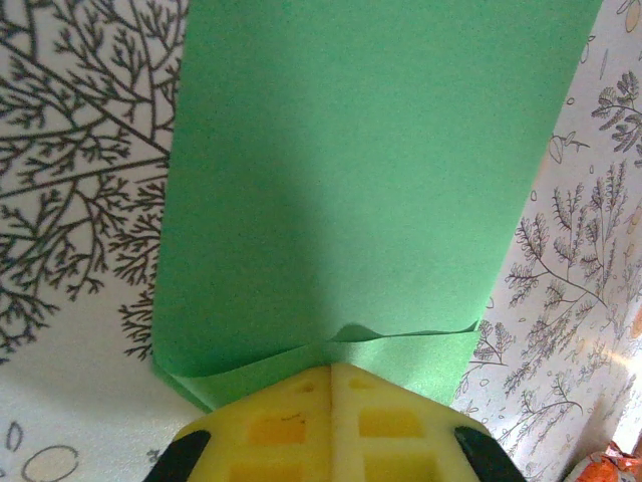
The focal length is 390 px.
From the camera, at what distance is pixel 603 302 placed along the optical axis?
19.6 cm

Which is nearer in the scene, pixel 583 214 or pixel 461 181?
pixel 461 181

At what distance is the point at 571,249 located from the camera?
0.153m

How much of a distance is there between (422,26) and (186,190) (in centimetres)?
5.5

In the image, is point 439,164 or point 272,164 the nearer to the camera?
point 272,164

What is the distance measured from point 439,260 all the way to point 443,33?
0.053m

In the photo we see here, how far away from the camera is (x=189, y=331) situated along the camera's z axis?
0.226ft

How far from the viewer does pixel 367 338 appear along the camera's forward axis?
9.6cm

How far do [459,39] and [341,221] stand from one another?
46 mm

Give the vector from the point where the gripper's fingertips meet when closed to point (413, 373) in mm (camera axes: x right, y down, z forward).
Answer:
(24, 3, 17)

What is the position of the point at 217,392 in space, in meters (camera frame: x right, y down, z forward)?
(-0.021, 0.029, 0.076)

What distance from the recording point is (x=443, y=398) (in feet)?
0.412

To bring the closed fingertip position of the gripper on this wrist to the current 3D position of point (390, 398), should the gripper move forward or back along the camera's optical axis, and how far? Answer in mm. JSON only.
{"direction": "back", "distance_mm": 20}

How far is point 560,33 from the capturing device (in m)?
0.102

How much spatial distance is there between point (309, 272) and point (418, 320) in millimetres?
41

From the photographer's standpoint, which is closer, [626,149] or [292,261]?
[292,261]

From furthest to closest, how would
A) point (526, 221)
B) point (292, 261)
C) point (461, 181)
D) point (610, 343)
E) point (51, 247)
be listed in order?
point (610, 343) > point (526, 221) > point (461, 181) > point (292, 261) > point (51, 247)

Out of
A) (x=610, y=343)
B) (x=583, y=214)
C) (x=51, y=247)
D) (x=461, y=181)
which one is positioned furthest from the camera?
(x=610, y=343)

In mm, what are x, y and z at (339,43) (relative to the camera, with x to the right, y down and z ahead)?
(3, -34, 67)

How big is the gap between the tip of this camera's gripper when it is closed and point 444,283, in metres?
0.041

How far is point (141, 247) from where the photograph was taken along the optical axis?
0.060 m

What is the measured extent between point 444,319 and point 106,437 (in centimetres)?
8.6

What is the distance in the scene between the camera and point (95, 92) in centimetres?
5.1

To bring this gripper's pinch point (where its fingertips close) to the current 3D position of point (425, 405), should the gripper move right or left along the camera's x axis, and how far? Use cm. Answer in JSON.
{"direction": "right", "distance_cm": 1.7}

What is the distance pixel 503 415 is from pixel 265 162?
0.524 feet

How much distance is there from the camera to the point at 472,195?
0.333 ft

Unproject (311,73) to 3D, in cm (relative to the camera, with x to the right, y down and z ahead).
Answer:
(-0.2, -2.8, 6.6)
